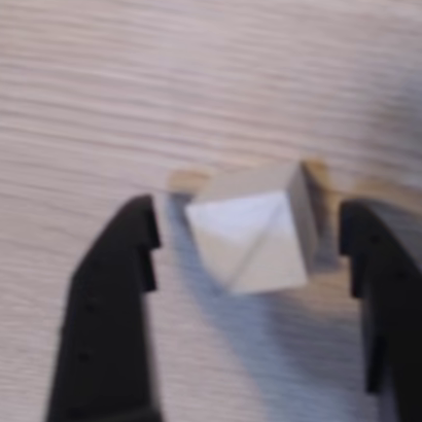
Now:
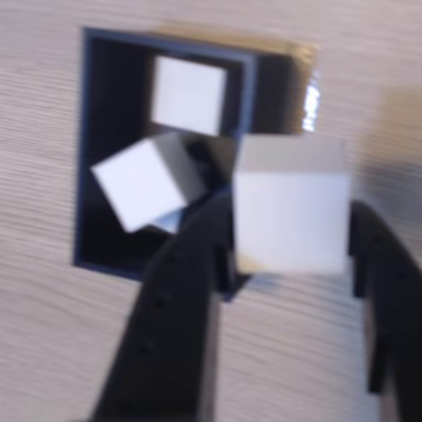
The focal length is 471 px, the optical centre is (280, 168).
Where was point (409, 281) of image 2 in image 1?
on the gripper
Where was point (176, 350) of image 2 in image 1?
on the gripper
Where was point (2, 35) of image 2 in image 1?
out of view
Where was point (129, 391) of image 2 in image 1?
on the gripper
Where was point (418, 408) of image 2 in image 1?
on the gripper
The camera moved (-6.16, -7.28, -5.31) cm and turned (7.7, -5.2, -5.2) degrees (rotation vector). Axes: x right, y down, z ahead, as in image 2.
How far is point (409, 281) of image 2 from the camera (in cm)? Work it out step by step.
Same point in image 1: it moves with the camera, so can't triangulate
Estimated depth ~ 9.5 cm
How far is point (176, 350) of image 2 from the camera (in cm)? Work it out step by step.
Same point in image 1: it moves with the camera, so can't triangulate
Estimated depth ~ 7.7 cm
